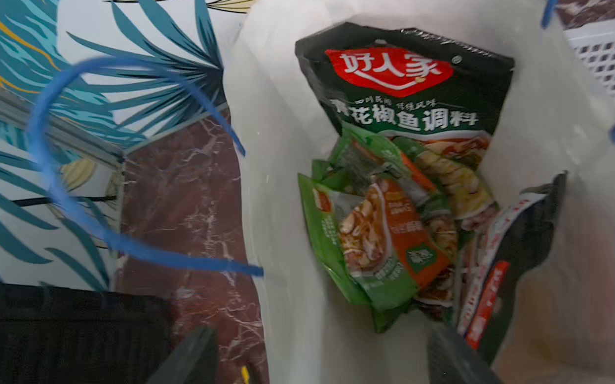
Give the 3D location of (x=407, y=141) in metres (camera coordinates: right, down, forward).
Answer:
(0.107, -0.051, 0.345)

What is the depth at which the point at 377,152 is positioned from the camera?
0.36 m

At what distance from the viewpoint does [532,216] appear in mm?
180

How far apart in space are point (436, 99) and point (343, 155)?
149 mm

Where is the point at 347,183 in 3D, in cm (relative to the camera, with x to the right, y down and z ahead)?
(5.0, -1.2, 41.3)

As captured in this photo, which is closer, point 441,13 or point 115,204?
point 441,13

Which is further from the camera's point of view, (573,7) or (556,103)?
(573,7)

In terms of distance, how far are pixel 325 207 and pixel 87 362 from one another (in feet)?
0.98

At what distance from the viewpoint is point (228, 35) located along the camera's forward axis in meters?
0.52

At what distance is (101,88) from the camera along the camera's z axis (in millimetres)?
568

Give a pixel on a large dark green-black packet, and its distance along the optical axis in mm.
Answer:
[404, 85], 280 mm

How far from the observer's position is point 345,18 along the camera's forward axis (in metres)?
0.28

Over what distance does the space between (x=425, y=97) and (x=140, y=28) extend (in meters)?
0.43

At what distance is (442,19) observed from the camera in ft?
0.78

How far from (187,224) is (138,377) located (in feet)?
0.68

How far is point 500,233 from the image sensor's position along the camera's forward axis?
0.20 meters

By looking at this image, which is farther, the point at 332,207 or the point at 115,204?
the point at 115,204

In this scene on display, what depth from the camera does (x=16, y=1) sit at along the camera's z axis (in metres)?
0.42
